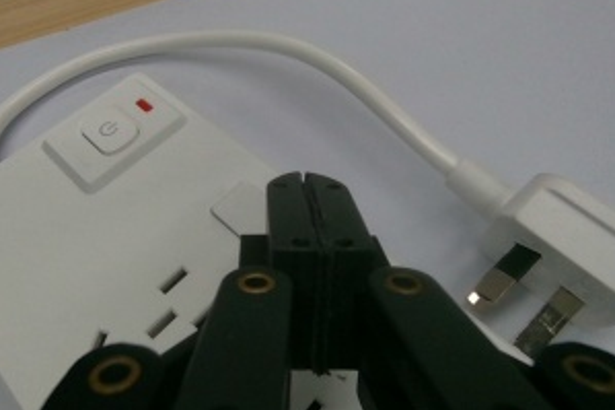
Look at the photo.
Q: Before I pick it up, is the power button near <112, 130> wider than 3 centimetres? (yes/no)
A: no
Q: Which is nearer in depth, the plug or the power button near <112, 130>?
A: the plug
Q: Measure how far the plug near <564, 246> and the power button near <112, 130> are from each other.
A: 12.6 centimetres
